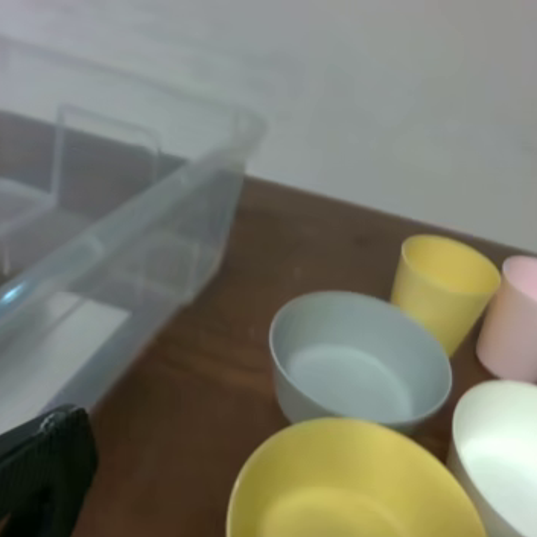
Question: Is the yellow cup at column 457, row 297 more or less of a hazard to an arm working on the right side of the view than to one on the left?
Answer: more

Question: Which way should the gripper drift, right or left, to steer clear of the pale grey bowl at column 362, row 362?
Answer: left

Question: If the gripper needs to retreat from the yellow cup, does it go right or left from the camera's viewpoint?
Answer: left

